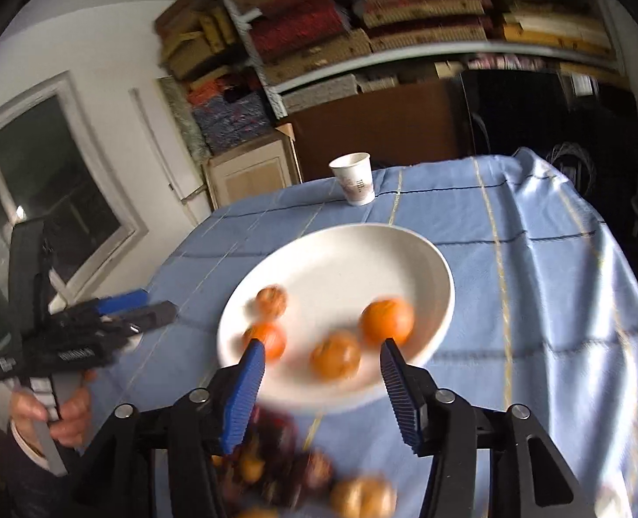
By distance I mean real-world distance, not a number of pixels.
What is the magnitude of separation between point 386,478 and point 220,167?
5.416 feet

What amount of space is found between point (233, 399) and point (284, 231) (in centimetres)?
43.8

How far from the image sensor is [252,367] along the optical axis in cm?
9.8

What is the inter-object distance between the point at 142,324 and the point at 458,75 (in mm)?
1383

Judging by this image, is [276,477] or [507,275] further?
[507,275]

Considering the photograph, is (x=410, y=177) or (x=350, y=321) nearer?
(x=350, y=321)

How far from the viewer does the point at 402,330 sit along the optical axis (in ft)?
0.680

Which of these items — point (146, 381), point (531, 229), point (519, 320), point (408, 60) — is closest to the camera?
point (519, 320)

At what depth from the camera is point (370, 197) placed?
48.0cm

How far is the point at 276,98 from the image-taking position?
1.219 metres

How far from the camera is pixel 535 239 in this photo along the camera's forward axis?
0.263 meters

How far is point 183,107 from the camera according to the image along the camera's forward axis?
1385 millimetres

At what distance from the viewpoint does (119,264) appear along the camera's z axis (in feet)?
3.689

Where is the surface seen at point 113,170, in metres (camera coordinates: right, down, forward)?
(-1.092, -0.491, 1.072)

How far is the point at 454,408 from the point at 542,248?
0.302 metres

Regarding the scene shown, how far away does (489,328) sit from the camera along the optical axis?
0.210m

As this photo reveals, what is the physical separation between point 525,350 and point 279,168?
135.8cm

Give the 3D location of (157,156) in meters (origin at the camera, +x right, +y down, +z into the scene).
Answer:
(-0.945, -0.618, 1.299)

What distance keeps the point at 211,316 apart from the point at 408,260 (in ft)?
0.936

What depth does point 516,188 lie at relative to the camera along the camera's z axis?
0.346 metres

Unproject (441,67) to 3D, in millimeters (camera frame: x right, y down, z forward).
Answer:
(540, -879, 895)

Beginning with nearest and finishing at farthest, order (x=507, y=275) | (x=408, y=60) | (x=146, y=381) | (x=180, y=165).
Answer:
(x=507, y=275), (x=146, y=381), (x=408, y=60), (x=180, y=165)

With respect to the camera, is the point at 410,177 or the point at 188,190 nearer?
the point at 410,177
